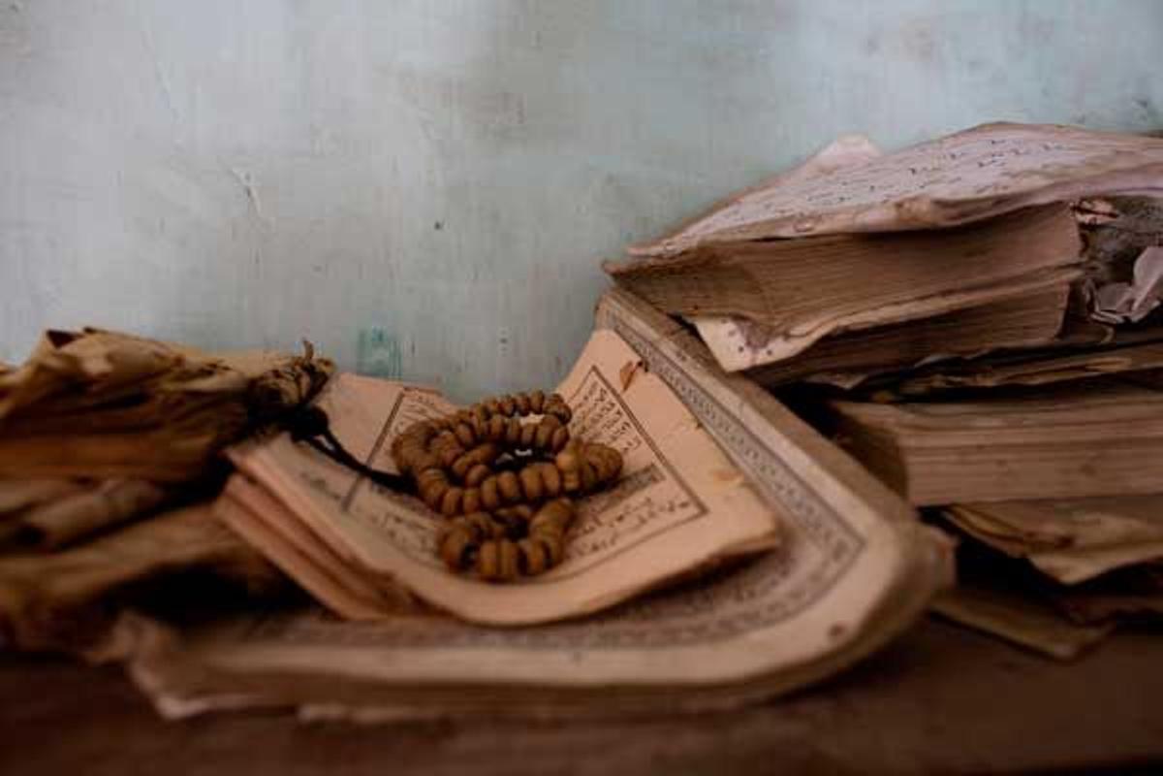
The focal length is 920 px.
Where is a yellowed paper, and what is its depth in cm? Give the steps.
Location: (604, 536)
Endpoints: (232, 457), (771, 513)
Size in pixels = √((771 − 232)² + (513 − 457)²) = 542 px
True size ≈ 22.0 cm
Depth = focal length × true size / size in pixels = 920 × 22.0 / 542 = 37.3 cm
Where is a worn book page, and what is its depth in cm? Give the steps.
Location: (620, 646)
Endpoints: (161, 710), (928, 530)
Size in pixels = √((928 − 161)² + (710 − 530)²) = 788 px
True size ≈ 25.5 cm
Depth = focal length × true size / size in pixels = 920 × 25.5 / 788 = 29.8 cm
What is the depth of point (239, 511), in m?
0.337
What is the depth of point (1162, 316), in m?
0.495
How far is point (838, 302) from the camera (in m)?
0.438
